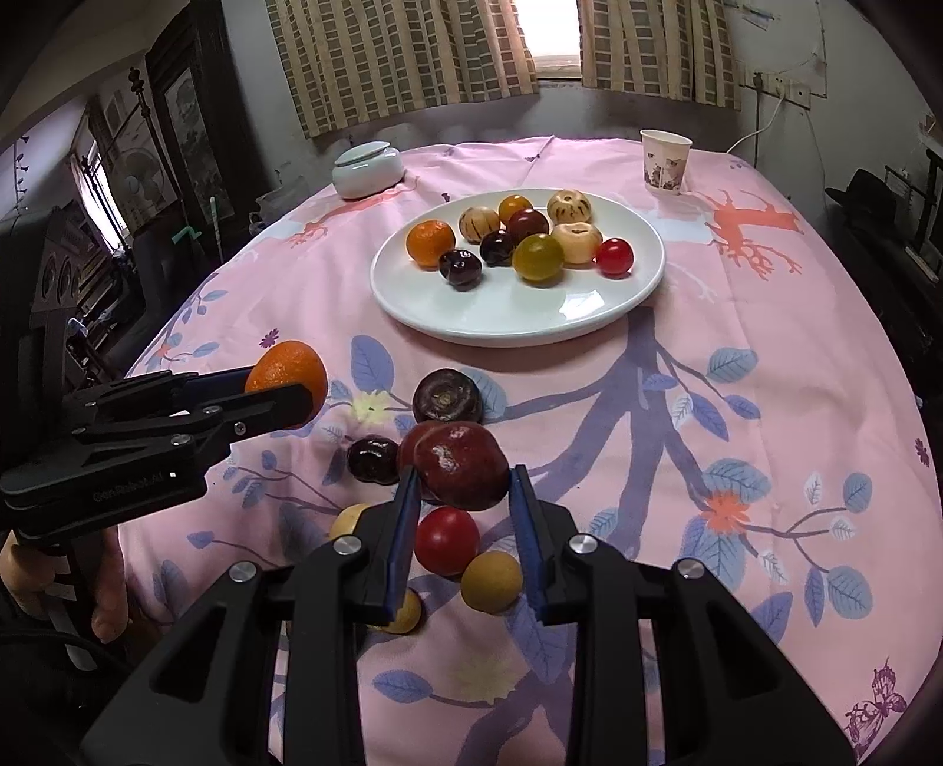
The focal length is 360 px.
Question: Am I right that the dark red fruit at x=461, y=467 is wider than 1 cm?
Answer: Yep

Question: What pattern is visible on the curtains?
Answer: A grid of small rectangles

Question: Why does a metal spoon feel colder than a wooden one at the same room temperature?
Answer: Metal conducts heat away from the hand more quickly than wood does.

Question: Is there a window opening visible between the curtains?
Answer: Yes, there is.

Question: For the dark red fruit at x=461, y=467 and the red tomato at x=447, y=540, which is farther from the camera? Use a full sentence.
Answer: From the camera's viewpoint, the farther of the dark red fruit at x=461, y=467 and the red tomato at x=447, y=540 is the red tomato.

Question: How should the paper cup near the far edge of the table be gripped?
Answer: Gently, to avoid crushing it

